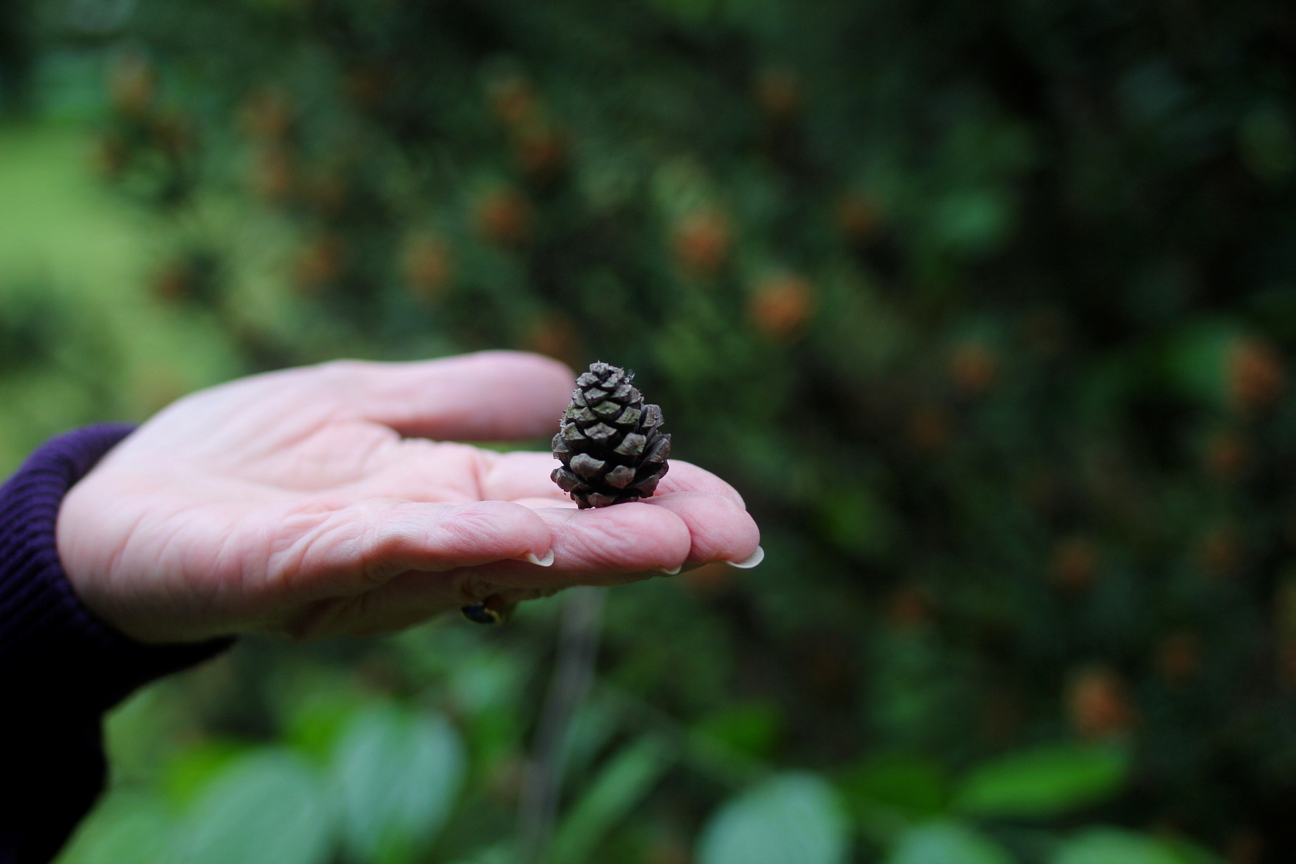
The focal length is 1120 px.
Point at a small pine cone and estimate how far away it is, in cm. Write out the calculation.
Position in the image: (609, 440)
Edge pixels: (608, 364), (609, 504)
Size in pixels = sqrt((609 - 608)^2 + (504 - 364)^2) = 140 px
Physical size: about 3.8 cm
Distance = focal length * physical size / size in pixels = 1120 * 3.8 / 140 = 30.4 cm
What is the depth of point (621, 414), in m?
0.308
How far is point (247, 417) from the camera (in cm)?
38.7
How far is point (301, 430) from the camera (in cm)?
38.2
